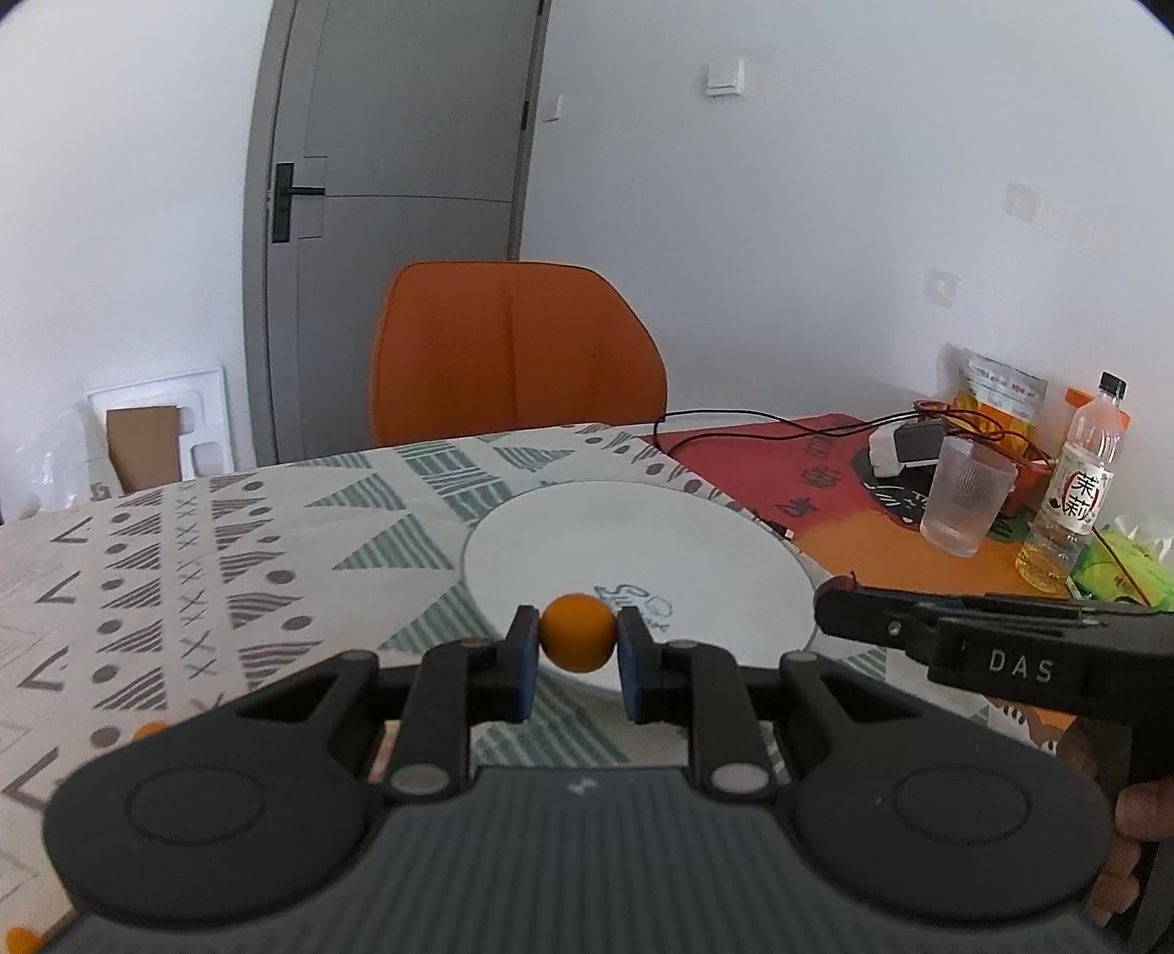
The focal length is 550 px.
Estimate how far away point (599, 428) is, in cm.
58.8
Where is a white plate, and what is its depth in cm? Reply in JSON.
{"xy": [639, 542], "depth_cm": 37.1}
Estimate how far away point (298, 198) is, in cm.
120.9
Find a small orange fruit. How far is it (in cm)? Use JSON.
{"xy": [578, 631], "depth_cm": 13.3}
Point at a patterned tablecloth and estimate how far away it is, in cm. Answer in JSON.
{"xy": [221, 558], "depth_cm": 30.6}
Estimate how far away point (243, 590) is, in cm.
28.3
